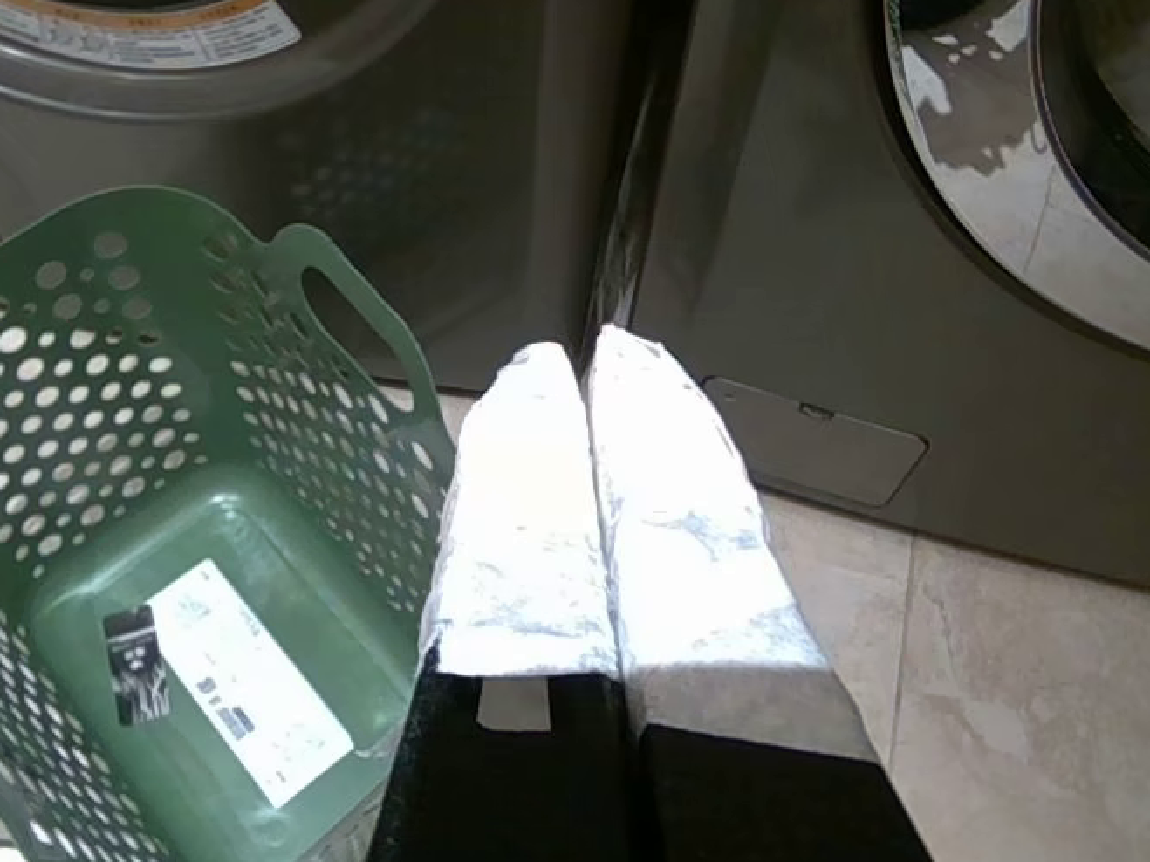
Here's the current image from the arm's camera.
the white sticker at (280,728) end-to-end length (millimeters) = 192
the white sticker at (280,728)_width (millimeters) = 71
